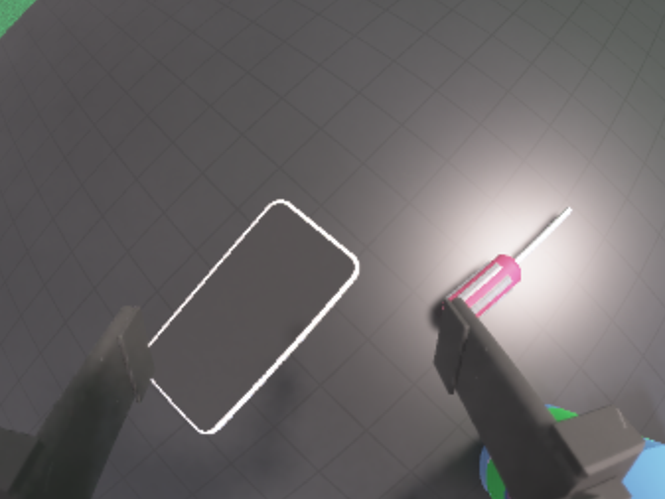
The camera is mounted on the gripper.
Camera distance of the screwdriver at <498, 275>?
approx. 202 millimetres
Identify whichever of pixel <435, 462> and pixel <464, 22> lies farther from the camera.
pixel <464, 22>
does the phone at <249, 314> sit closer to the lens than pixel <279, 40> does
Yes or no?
yes
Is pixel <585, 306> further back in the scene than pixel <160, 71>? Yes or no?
no
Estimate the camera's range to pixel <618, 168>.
approx. 226 millimetres
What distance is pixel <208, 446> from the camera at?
approx. 215 millimetres
